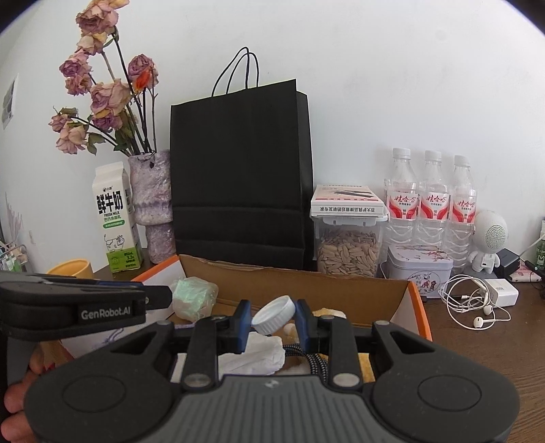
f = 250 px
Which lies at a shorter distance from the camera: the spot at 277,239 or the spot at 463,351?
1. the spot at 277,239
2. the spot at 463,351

2

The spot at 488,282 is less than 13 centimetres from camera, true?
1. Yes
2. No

2

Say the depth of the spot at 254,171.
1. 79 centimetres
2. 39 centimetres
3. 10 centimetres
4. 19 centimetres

2

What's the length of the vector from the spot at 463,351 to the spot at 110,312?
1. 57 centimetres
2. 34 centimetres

2

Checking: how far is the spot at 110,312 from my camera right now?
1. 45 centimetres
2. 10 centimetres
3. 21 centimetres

2

